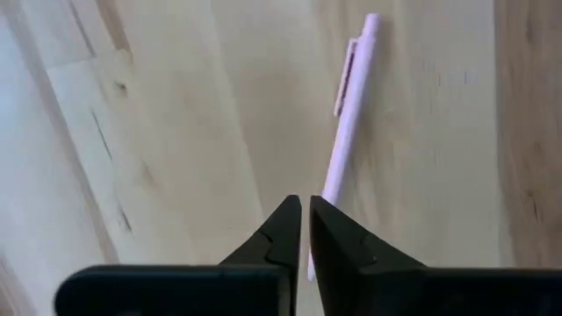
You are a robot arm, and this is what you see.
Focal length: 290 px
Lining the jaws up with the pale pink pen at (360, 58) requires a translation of 2.7 centimeters right and 5.5 centimeters up.
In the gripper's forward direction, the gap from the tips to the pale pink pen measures 5.0 centimeters.
